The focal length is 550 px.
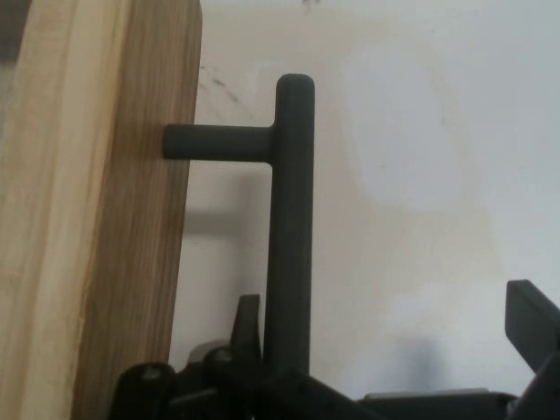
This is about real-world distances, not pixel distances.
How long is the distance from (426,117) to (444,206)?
0.163 feet

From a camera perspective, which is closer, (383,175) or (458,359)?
(458,359)

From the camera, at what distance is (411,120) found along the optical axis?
0.286 metres

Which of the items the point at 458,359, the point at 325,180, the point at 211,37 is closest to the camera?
the point at 458,359

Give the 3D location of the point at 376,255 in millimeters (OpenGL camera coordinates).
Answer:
(46, -21, -261)

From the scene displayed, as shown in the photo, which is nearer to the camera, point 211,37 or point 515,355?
point 515,355

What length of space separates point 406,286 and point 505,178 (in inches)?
3.02

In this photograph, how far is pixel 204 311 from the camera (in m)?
0.251

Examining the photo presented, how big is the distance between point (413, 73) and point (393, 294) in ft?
0.396

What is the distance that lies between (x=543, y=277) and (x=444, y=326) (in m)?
0.053

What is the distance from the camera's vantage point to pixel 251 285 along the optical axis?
0.255m

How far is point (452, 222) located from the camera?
0.267m

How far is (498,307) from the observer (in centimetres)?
25.4

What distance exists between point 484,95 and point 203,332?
18.8cm

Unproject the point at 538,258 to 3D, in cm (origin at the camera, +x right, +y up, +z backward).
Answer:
(12.2, -2.3, -26.2)

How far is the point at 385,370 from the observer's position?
243mm

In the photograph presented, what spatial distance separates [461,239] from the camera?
264 mm

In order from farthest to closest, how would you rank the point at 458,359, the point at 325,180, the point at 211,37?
the point at 211,37, the point at 325,180, the point at 458,359

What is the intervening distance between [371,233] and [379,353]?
56 millimetres

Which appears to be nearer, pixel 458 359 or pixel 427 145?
pixel 458 359

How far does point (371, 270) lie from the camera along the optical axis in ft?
0.849

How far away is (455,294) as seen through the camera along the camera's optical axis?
10.05 inches

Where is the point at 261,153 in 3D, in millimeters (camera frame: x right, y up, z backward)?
(-6, 19, -186)
